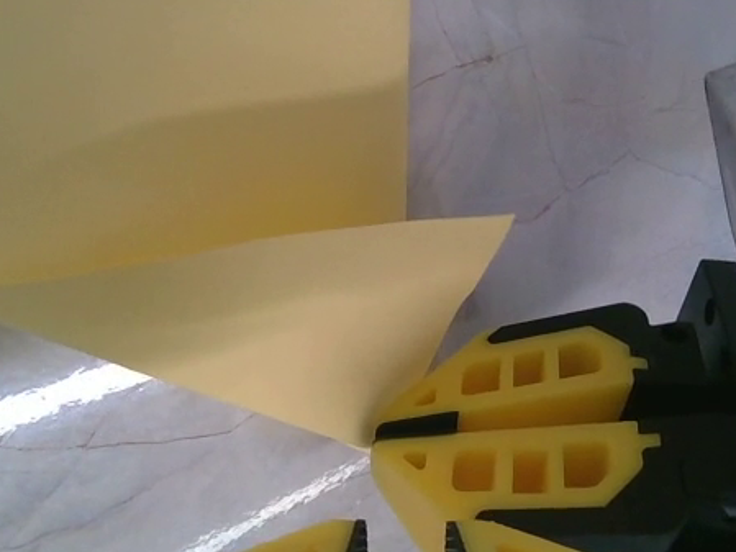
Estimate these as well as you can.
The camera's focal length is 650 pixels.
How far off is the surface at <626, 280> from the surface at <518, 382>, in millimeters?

Close to 113 mm.

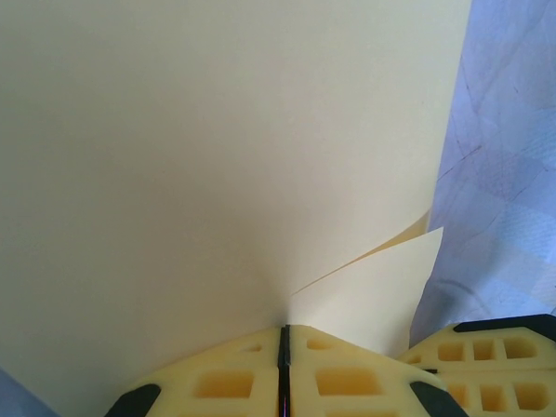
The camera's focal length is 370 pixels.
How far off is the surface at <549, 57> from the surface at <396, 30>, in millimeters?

Close to 94 mm.

